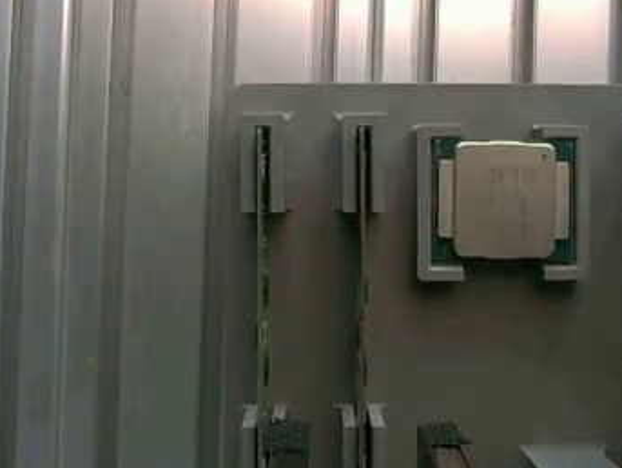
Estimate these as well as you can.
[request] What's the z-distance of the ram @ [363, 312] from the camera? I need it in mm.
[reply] 268
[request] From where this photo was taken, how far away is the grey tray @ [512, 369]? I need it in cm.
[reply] 27.9
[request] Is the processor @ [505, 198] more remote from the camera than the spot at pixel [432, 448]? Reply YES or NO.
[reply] YES
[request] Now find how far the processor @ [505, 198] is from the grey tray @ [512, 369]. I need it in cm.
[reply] 6.8
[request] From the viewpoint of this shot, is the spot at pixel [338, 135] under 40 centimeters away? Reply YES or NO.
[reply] YES
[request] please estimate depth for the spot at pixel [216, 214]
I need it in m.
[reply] 0.282
